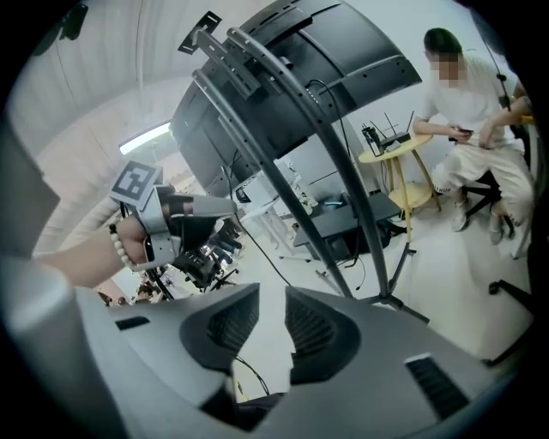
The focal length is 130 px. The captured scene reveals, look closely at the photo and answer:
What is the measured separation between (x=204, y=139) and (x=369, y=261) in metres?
1.451

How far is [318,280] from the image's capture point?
3.489 ft

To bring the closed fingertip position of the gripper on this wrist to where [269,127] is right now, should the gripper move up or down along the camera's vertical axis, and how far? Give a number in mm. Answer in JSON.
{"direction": "up", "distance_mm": 388}

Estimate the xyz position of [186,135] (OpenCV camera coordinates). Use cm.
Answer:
(-52.2, -49.0, 61.8)

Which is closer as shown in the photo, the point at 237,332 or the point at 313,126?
the point at 237,332

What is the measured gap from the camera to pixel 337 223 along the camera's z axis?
552 millimetres

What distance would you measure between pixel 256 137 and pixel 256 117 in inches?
4.57

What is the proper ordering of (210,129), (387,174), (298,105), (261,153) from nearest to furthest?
(298,105), (261,153), (210,129), (387,174)

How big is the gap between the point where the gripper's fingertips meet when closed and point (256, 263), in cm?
202.1

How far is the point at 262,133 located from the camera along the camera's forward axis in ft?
1.458

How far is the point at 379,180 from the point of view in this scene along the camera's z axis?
44.74 inches

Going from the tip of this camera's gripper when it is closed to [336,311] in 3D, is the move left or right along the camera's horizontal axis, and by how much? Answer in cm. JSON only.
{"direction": "right", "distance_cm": 4.2}

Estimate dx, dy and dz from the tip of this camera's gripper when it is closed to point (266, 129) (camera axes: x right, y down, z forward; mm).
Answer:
(-20, -386, 326)

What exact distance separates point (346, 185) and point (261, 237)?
2.569 metres

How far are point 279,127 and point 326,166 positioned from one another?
849 millimetres

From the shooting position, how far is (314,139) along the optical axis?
3.359 feet

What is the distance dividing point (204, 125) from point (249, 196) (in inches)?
32.57

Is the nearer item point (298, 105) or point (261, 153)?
point (298, 105)

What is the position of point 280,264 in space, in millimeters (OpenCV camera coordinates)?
(96, 614, 1628)

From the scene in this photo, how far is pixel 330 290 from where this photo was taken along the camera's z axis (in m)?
0.909

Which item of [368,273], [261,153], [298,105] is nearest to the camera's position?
[298,105]

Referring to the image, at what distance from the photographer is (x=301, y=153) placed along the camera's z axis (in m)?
1.145

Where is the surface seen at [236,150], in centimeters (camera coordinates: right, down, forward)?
(-17.1, -30.8, 54.6)

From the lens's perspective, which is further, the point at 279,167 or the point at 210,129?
the point at 279,167

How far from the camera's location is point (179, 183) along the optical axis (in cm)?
355.6

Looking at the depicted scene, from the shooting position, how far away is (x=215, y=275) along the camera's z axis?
189.1cm

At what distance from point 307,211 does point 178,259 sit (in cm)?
170.4
